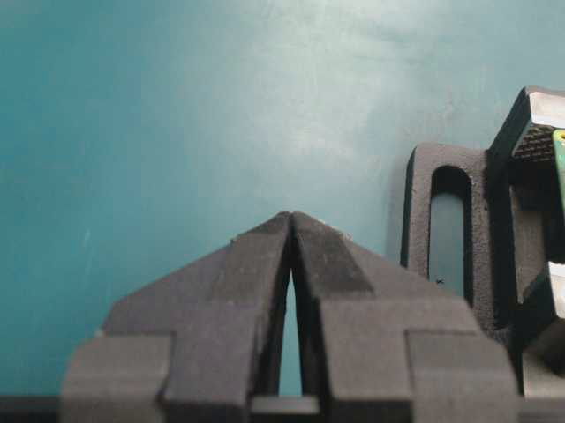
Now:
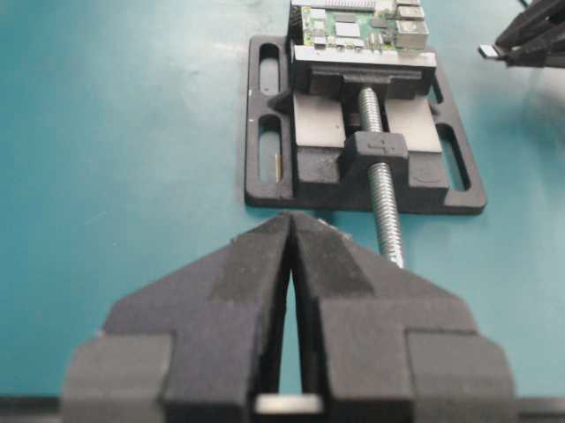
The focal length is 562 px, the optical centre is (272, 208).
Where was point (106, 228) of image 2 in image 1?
out of view
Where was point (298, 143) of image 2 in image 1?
out of view
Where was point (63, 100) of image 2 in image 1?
[31, 268]
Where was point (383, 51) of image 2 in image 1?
out of view
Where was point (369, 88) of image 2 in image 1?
out of view
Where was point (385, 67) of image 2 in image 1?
out of view
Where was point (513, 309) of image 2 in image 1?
out of view
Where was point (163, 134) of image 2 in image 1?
hidden
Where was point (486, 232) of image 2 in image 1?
out of view
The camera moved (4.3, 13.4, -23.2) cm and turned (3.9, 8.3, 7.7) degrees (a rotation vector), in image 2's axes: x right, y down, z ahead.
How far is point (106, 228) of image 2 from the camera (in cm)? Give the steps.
Match in image 1: out of view, so can't triangulate
Depth ≈ 35.2 cm
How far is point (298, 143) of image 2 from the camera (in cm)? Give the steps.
Match in image 1: out of view, so can't triangulate
Depth ≈ 37.8 cm
